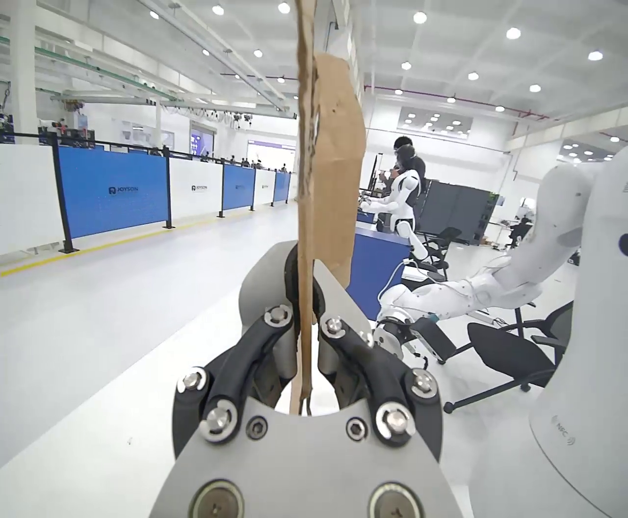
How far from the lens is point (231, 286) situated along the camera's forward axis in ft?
7.55

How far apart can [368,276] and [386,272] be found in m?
0.13

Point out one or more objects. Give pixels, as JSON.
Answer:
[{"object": "carton", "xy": [320, 162]}]

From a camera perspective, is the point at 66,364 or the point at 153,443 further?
the point at 66,364

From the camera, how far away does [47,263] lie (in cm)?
203.8

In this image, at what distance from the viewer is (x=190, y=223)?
12.899 feet

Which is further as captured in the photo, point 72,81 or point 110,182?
point 72,81

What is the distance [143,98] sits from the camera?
535.5 centimetres

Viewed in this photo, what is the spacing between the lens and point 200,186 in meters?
3.99

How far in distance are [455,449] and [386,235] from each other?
130.9cm

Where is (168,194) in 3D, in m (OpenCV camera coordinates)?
(-2.025, -1.037, 3.405)

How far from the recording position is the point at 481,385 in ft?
5.05

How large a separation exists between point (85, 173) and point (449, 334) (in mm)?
3927

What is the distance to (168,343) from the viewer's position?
59.2 cm

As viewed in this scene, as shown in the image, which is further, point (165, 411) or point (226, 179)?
point (226, 179)

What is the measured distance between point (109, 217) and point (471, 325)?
3706 mm

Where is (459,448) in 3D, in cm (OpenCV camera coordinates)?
(77.8, 92.2, 111.1)

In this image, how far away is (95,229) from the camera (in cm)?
254.8
